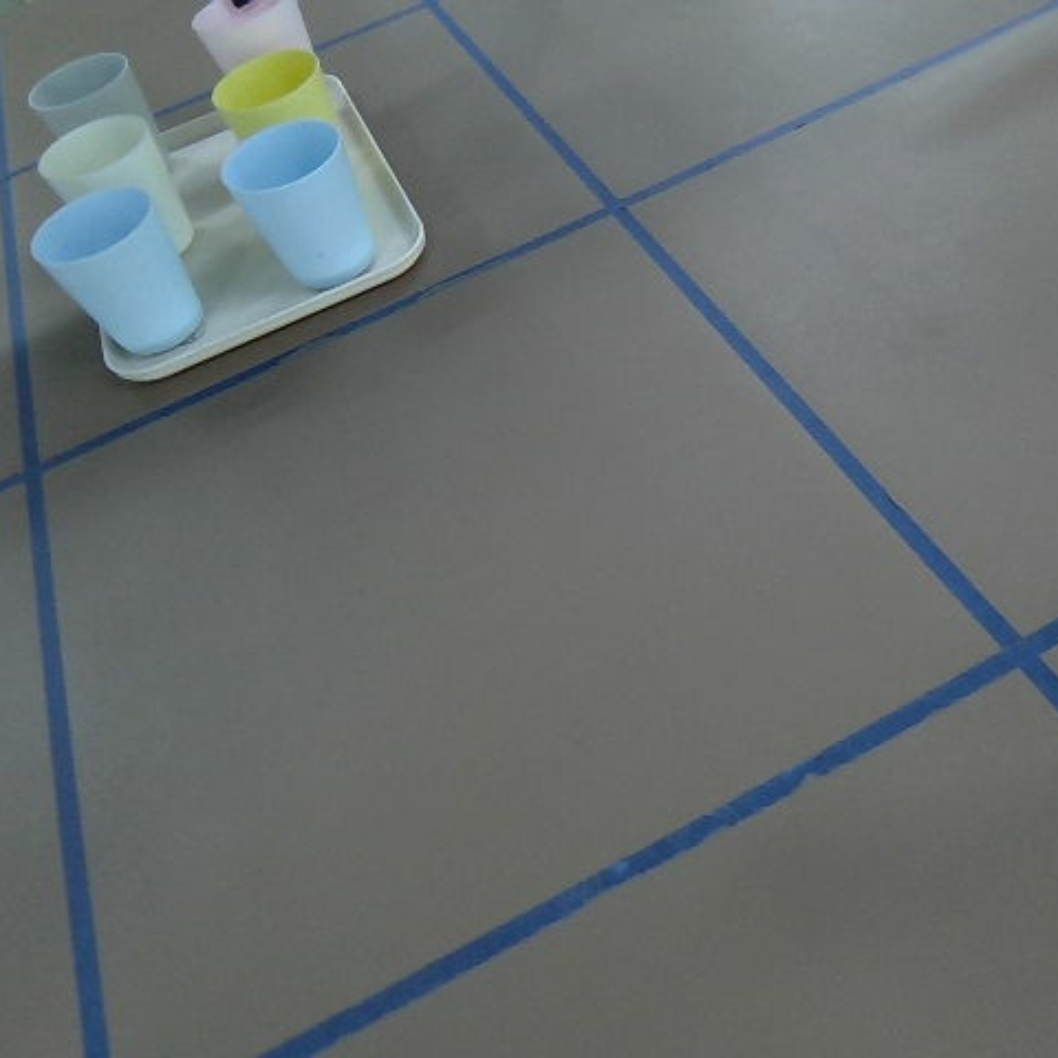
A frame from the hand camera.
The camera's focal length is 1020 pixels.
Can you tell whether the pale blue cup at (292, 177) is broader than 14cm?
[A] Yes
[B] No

B

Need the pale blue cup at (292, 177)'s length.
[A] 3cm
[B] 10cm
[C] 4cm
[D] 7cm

B

